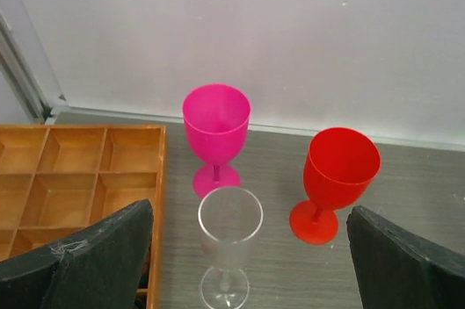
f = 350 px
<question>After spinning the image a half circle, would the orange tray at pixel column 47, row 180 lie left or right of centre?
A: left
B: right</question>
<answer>B: right</answer>
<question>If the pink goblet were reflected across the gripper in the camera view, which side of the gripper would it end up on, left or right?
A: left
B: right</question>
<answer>B: right</answer>
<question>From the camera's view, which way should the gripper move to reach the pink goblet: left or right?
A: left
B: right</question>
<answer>A: left</answer>
